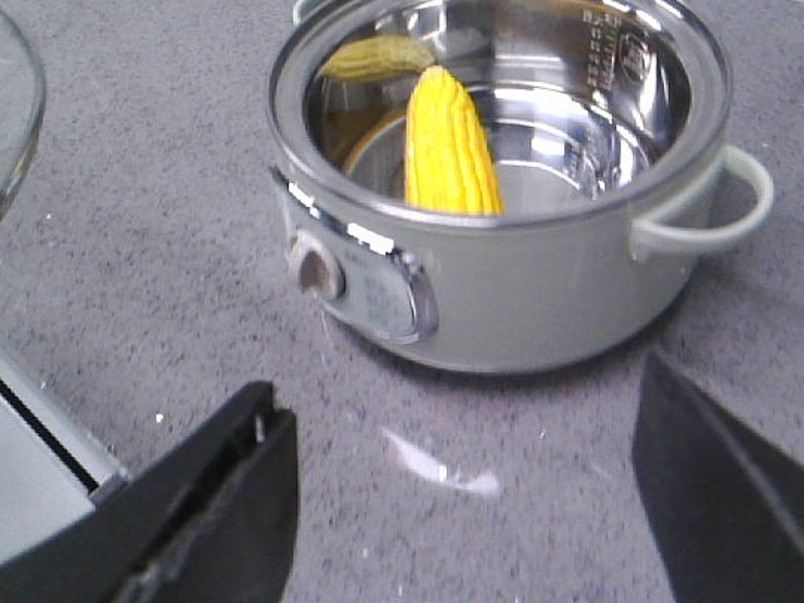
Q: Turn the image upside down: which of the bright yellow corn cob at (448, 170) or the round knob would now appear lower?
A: the bright yellow corn cob
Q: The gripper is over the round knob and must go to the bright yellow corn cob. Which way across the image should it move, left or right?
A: right
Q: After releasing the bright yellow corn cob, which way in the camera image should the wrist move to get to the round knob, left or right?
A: left
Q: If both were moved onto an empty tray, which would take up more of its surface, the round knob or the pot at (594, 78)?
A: the pot
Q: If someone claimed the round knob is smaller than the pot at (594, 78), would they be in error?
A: no
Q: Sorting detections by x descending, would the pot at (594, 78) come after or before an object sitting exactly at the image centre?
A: before
